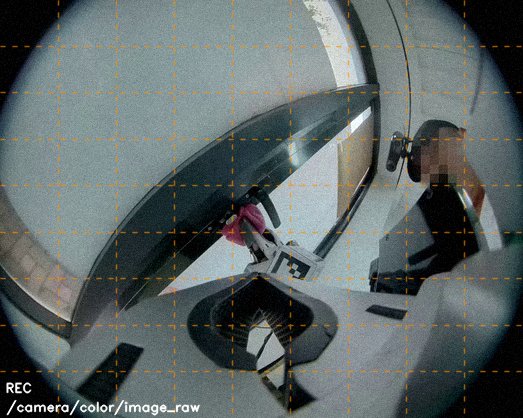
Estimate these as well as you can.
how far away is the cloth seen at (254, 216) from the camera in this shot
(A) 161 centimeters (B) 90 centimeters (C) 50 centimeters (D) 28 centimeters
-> (D) 28 centimeters
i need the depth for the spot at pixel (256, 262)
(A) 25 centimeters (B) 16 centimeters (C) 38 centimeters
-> (A) 25 centimeters
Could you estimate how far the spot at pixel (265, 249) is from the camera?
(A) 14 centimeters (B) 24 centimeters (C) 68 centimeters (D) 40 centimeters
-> (B) 24 centimeters
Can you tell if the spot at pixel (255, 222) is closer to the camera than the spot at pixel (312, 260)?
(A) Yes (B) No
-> (B) No
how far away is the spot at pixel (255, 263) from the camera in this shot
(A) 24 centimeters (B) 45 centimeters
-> (A) 24 centimeters
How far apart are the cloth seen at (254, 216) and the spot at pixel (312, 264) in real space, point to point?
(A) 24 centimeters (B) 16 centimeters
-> (B) 16 centimeters
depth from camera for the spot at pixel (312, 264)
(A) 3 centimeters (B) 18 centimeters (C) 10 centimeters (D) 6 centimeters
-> (B) 18 centimeters
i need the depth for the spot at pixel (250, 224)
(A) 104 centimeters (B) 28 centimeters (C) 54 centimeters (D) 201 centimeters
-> (B) 28 centimeters
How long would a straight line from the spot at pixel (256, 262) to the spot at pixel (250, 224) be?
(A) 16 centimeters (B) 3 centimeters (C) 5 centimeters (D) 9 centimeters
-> (D) 9 centimeters
